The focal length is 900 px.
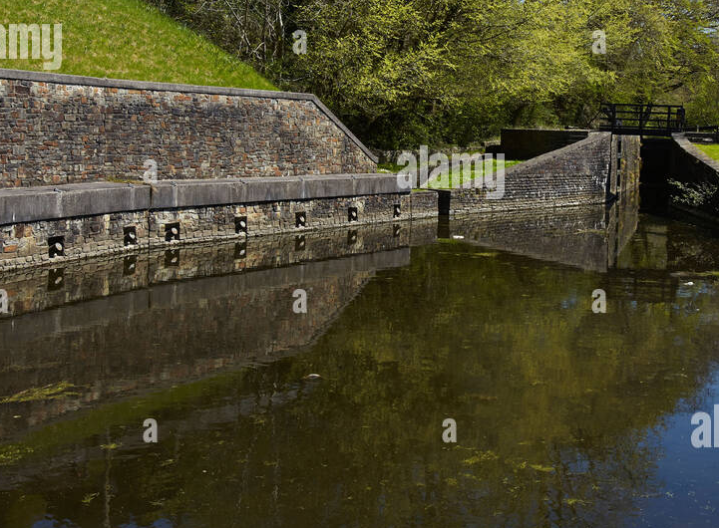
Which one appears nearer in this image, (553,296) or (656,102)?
(553,296)

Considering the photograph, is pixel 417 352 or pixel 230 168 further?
pixel 230 168

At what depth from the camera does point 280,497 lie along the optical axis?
23.0 ft

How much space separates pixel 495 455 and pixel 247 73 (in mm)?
18216

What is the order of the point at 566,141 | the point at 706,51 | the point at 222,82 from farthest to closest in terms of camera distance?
the point at 706,51
the point at 566,141
the point at 222,82

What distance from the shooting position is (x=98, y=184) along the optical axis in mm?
16984

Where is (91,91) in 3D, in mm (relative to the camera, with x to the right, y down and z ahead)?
(-5080, -3310, 17650)

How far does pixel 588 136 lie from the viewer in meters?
30.1

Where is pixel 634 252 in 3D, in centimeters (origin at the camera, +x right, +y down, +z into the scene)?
(630, -25, 2017)

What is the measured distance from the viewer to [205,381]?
10075 mm

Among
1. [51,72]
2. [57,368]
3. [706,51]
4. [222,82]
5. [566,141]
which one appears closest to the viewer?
[57,368]

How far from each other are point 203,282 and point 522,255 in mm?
7189

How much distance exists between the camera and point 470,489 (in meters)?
7.15

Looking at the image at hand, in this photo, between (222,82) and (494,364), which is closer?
(494,364)

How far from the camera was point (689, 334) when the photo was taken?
12187mm

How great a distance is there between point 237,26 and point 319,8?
101 inches

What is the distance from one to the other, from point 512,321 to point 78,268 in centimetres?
730

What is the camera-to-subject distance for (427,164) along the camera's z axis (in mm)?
26895

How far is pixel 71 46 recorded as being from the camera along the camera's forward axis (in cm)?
2005

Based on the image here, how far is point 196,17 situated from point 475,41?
26.9 feet

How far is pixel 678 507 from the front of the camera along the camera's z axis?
22.1ft

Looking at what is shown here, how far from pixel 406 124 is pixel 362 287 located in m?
13.6

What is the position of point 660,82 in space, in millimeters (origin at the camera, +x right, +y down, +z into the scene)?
(13880, -8389, 40183)
